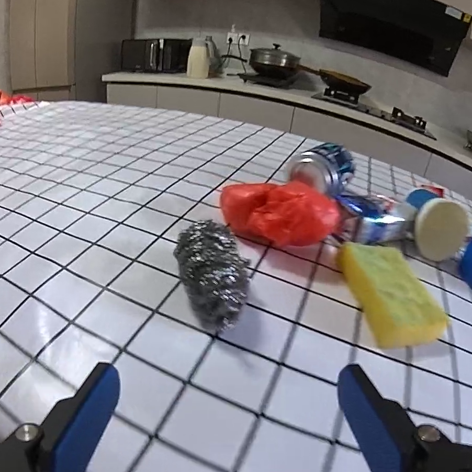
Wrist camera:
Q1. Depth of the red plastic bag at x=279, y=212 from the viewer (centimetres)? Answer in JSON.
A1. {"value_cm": 25.4}

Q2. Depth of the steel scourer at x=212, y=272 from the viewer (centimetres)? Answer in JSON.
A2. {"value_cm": 19.5}

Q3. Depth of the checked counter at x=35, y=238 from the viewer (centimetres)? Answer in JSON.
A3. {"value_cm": 25.6}

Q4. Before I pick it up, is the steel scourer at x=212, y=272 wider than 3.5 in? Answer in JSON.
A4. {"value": false}

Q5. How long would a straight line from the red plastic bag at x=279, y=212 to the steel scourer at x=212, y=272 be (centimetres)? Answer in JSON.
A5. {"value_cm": 9.4}

